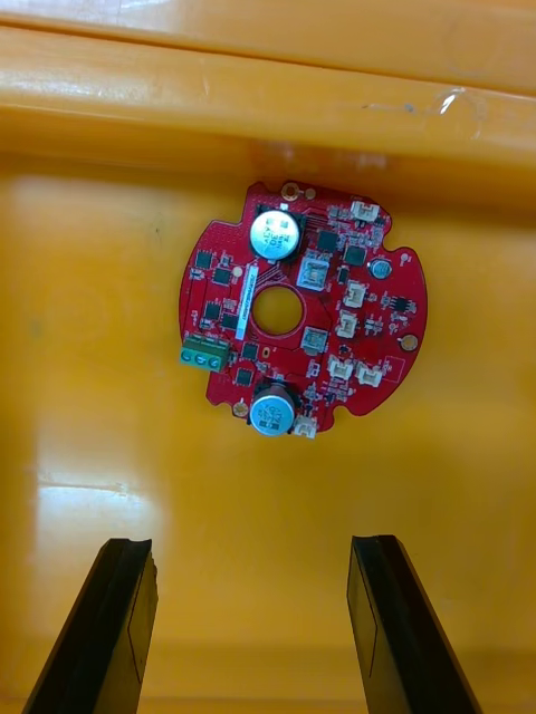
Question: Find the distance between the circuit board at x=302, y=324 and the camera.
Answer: 16.2 centimetres

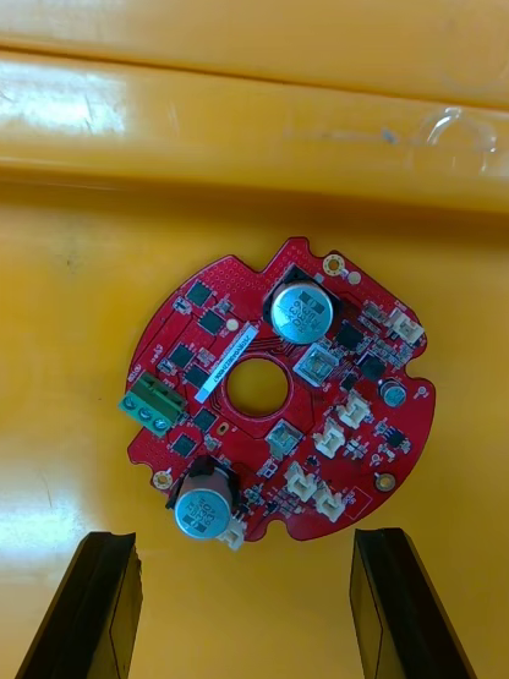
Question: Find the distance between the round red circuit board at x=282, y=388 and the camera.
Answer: 14.9 centimetres

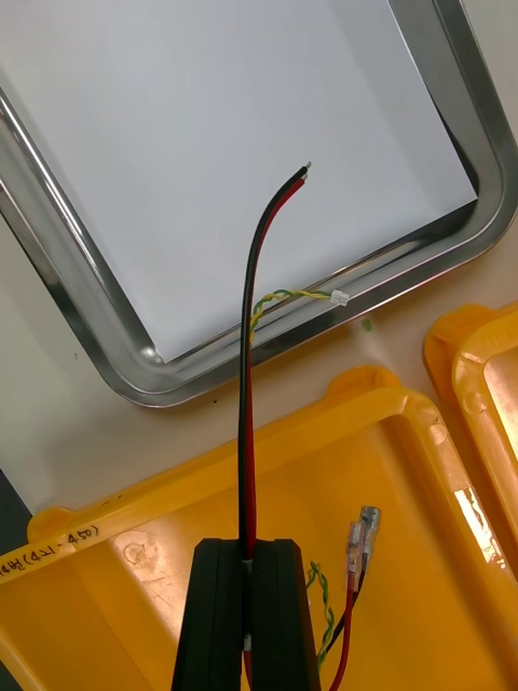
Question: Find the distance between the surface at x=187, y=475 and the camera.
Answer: 22.7 centimetres

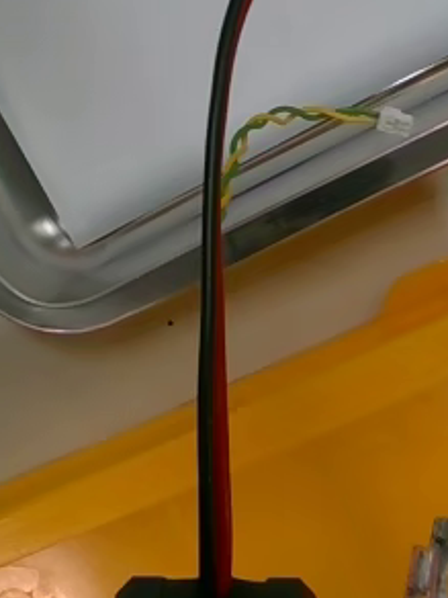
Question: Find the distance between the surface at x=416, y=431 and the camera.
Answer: 29.4 centimetres

